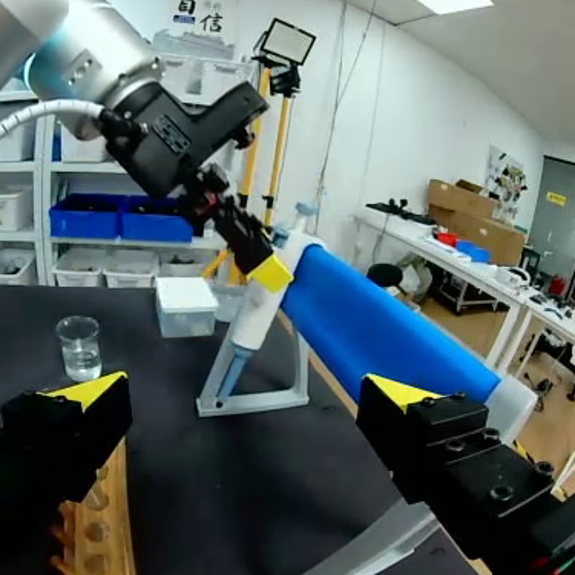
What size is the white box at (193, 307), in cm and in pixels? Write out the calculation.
Actual span ≈ 10.8 cm
Opposite edges: (157, 307), (216, 307)
Apparent span = 216 - 157 = 59 px
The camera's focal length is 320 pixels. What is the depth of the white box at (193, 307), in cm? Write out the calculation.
Depth = focal length · actual span / apparent span = 320 · 10.8 / 59 = 58.6 cm
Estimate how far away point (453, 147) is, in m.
2.89
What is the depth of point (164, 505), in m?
0.27
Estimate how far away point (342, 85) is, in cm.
233.2
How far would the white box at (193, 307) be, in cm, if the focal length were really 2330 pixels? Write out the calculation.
Depth = focal length · actual span / apparent span = 2330 · 10.8 / 59 = 426.5 cm
